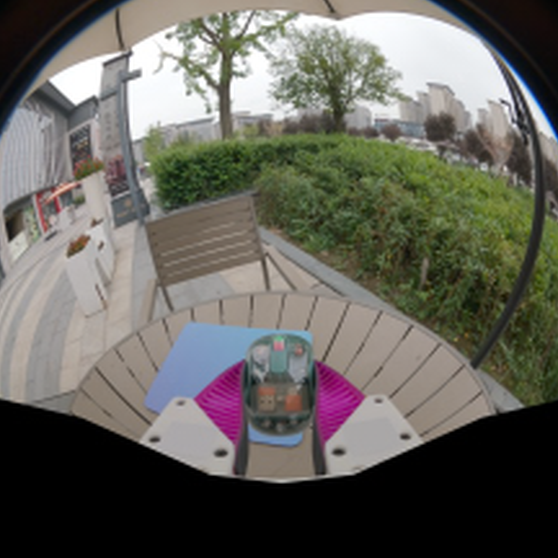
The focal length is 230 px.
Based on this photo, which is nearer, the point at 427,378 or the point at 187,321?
the point at 427,378

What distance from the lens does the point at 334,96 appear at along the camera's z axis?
14.381 ft

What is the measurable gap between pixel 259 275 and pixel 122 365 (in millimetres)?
1654

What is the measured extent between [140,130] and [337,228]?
4.640 metres

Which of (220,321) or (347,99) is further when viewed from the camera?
(347,99)

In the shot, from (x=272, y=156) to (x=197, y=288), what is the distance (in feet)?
8.262

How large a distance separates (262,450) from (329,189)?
2510 millimetres

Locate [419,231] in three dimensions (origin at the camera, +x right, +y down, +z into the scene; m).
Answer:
(1.037, -0.353, 1.408)

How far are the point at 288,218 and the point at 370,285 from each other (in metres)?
1.255

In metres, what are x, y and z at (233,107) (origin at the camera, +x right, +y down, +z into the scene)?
(-1.051, -3.930, 3.975)

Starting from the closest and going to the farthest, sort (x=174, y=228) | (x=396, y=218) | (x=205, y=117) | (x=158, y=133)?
(x=174, y=228) < (x=396, y=218) < (x=158, y=133) < (x=205, y=117)

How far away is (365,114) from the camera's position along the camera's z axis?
4.732 meters

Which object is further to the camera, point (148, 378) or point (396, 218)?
point (396, 218)

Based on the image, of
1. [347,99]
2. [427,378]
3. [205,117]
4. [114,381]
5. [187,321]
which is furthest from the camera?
[347,99]

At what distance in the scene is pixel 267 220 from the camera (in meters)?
2.893

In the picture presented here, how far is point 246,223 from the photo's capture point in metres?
0.953

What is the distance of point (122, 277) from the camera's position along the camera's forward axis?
85.50 inches

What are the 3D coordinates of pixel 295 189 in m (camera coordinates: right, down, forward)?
(0.177, -0.951, 2.283)

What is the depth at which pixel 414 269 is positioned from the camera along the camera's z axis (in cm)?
145.9

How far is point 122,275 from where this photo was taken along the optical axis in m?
2.218

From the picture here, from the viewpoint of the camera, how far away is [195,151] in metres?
2.673

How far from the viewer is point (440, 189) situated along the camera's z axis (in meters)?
1.508

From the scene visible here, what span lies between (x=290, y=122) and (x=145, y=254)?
184.51 inches
